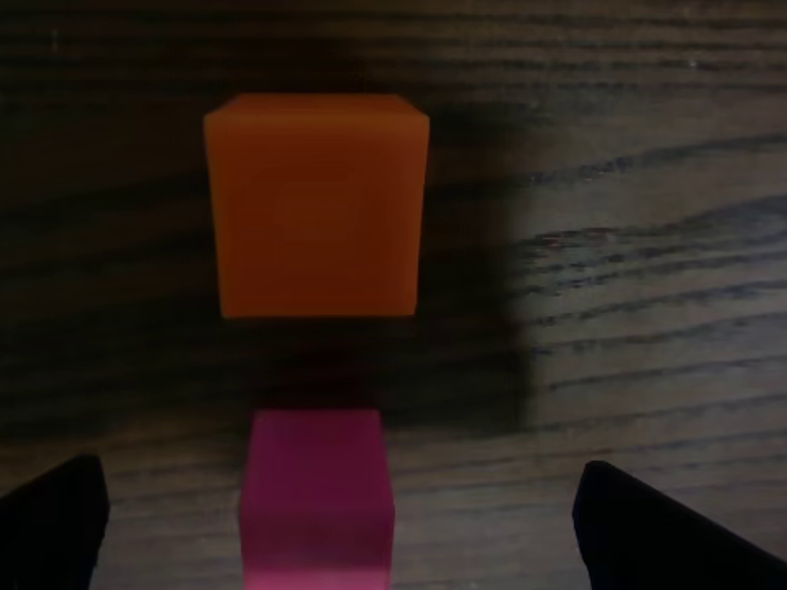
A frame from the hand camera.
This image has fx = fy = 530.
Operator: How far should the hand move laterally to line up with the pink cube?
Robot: Looks like 2 mm to the left.
